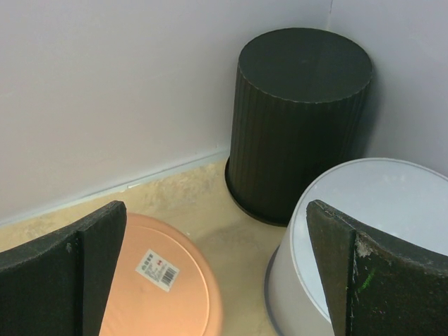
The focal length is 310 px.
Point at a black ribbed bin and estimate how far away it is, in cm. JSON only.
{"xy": [305, 70], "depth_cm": 41.0}
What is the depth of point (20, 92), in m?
0.450
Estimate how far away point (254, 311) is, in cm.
51.6
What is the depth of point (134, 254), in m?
0.331
